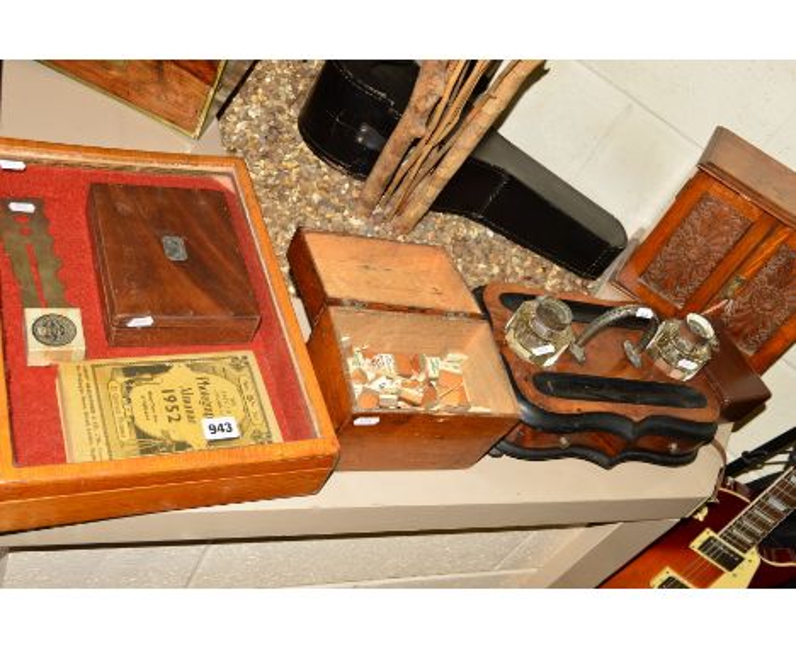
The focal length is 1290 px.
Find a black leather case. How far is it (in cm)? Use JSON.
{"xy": [482, 177], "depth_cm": 203.2}
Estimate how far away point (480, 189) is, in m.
2.05
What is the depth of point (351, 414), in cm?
146.4
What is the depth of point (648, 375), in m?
1.78
